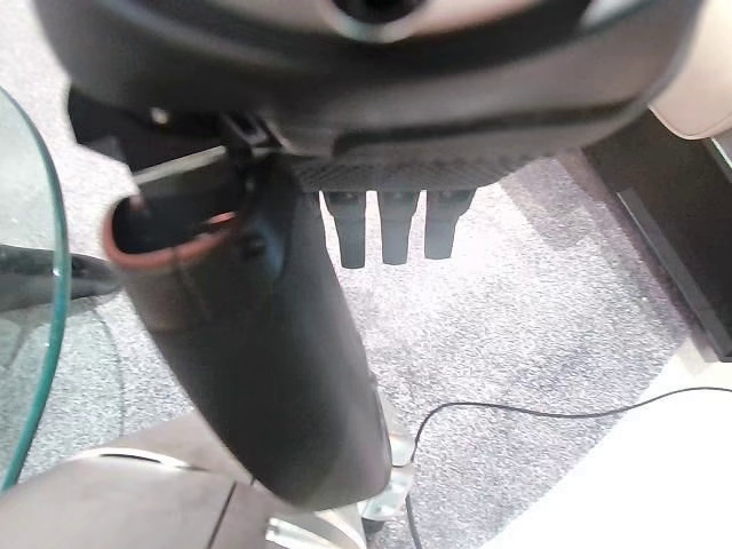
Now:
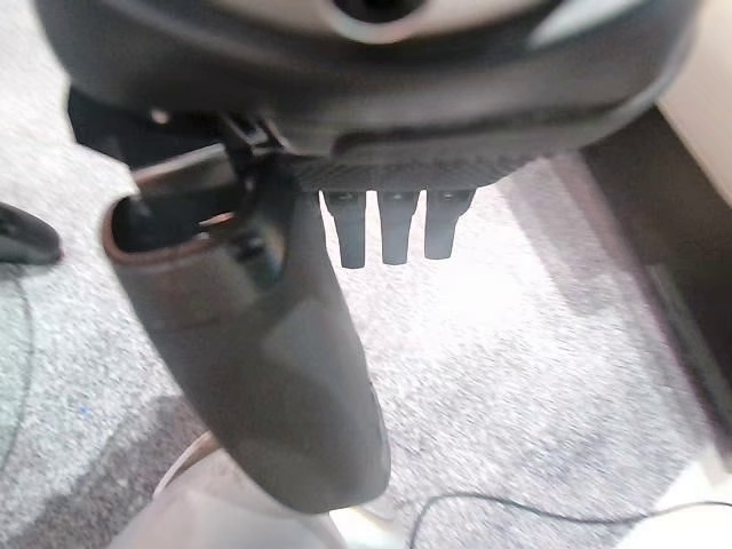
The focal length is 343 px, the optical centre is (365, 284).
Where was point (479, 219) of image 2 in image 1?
hidden
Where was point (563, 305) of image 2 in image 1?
[541, 244]
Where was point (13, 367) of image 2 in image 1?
[107, 374]
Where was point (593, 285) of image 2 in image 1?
[568, 220]
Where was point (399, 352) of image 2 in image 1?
[403, 310]
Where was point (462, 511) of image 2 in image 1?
[471, 423]
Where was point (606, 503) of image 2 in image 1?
[593, 401]
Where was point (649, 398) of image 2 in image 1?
[626, 310]
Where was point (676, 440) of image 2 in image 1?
[654, 341]
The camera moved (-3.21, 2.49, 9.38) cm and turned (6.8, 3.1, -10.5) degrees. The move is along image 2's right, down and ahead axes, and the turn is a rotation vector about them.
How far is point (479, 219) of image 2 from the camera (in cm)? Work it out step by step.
Same point in image 1: hidden, so can't triangulate
Depth by eye ≈ 59.9 cm
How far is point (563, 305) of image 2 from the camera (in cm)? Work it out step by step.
Same point in image 1: (541, 244)
Lens distortion: small
Corrected for the turn = (541, 244) rotated by (-6.8, -3.1, 10.5) degrees = (519, 315)
Parallax in x = 519 − 563 = -44 px
Pixels from centre = 519 − 365 = 154 px
Depth = (focal length × move right − pixels from centre × move ahead) / parallax = (343 × (-3.21) − 154 × 9.38) / (-44) = (-1101.03 − 1444.52) / (-44) = -2545.55 / (-44) = 57.9 cm
